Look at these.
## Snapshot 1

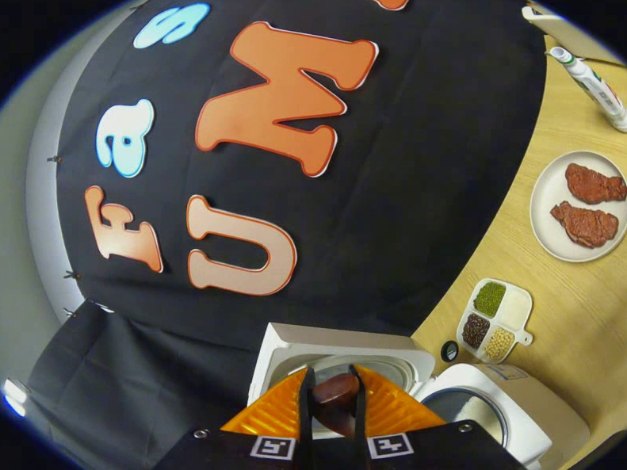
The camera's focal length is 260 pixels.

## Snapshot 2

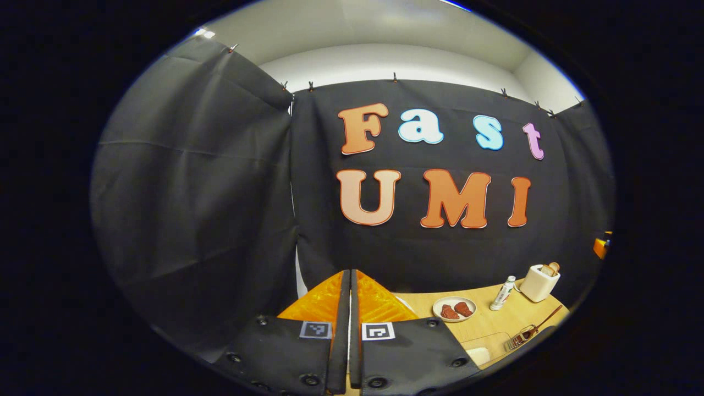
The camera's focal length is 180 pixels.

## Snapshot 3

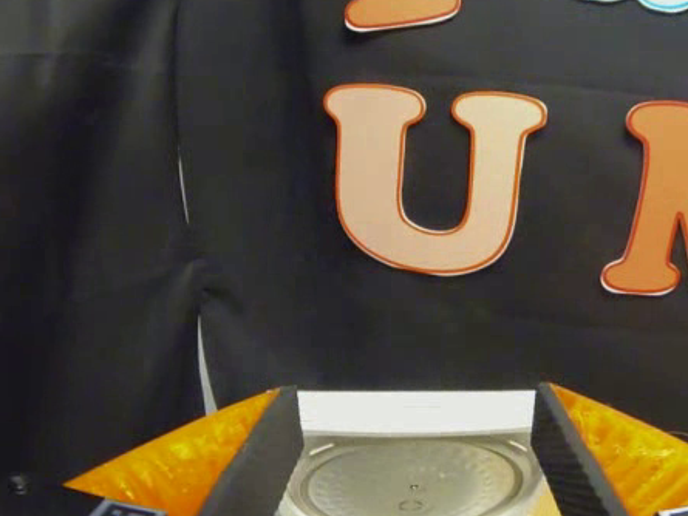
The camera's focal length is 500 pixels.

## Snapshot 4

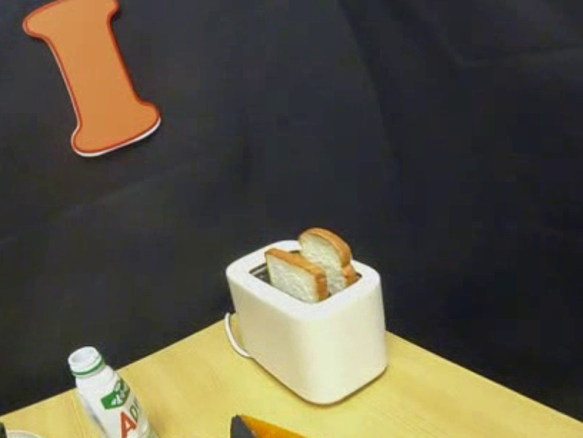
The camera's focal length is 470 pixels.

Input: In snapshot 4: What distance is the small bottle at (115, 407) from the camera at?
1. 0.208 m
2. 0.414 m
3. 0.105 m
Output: 2. 0.414 m
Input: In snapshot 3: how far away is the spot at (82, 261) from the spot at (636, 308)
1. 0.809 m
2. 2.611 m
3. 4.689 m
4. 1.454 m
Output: 1. 0.809 m
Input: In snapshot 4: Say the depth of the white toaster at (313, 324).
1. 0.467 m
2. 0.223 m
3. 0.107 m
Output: 1. 0.467 m
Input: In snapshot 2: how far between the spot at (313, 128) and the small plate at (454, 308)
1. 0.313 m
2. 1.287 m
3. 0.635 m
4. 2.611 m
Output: 2. 1.287 m
